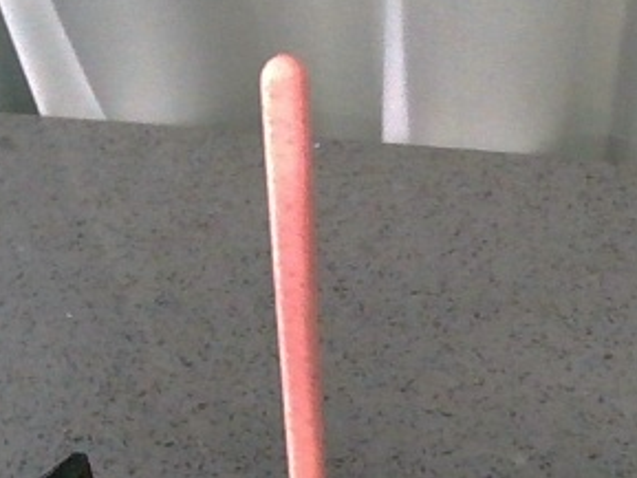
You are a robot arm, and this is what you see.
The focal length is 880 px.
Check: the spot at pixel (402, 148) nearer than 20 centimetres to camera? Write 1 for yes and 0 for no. 0
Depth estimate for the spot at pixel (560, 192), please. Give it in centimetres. ~42.0 centimetres
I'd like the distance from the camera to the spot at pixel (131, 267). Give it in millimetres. ~416 millimetres
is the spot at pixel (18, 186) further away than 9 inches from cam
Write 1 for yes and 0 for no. 1
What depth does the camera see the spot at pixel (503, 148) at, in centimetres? ~44.8 centimetres
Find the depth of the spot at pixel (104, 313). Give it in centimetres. ~39.8 centimetres
